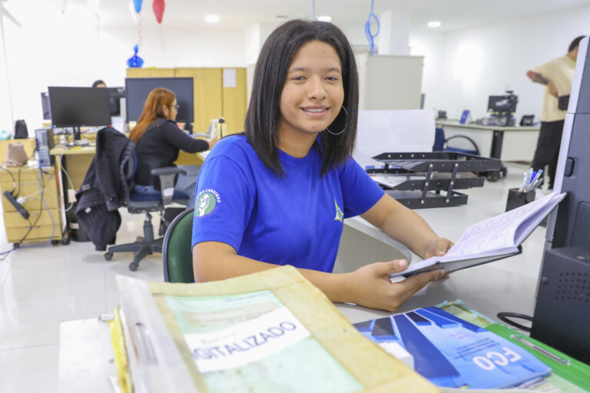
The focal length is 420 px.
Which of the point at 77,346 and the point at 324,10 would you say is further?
the point at 324,10

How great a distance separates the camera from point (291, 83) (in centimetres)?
92

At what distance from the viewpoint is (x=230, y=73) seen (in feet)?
18.3

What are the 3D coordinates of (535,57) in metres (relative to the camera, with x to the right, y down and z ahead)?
(4.29, -2.47, 7.43)

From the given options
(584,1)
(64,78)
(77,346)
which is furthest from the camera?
(64,78)

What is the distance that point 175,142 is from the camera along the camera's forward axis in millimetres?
2941

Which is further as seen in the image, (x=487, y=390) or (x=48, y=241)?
(x=48, y=241)

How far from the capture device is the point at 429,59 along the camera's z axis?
9789 mm

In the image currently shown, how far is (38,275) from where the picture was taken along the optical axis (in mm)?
2682

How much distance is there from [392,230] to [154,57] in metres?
9.27

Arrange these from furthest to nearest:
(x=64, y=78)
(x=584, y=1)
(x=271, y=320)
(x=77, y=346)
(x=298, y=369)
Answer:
(x=64, y=78), (x=584, y=1), (x=77, y=346), (x=271, y=320), (x=298, y=369)

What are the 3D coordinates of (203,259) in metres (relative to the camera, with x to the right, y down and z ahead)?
(-0.17, 0.12, 0.79)

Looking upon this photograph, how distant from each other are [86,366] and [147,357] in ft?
1.04

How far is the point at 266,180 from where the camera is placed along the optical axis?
37.7 inches

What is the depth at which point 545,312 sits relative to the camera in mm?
656

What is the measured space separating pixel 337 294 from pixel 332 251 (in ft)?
0.98

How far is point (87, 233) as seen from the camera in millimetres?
3051

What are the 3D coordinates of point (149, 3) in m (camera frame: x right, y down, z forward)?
(-2.27, -3.01, 6.51)

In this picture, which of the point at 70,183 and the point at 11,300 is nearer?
the point at 11,300

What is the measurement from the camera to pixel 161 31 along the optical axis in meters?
8.99

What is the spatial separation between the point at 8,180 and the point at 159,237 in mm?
1138

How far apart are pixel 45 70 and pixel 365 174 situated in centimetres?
911

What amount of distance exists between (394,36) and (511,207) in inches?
252
